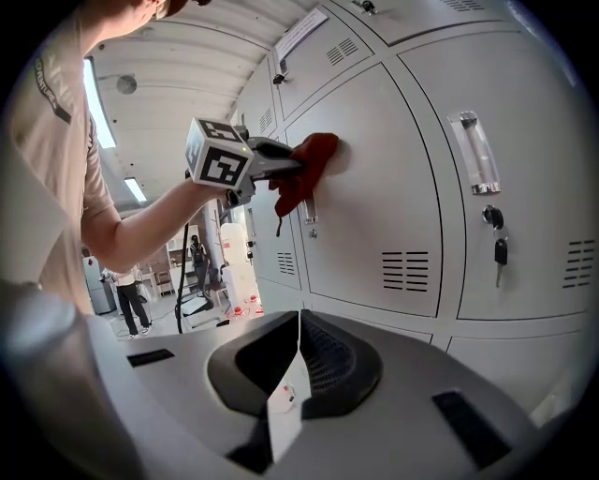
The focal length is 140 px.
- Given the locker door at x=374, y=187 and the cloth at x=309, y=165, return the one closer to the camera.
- the locker door
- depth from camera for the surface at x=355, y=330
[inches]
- 2.9 inches
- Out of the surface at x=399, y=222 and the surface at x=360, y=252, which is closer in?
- the surface at x=399, y=222
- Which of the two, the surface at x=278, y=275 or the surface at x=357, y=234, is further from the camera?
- the surface at x=278, y=275
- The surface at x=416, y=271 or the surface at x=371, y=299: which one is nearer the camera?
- the surface at x=416, y=271
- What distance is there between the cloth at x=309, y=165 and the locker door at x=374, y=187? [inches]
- 5.0 inches
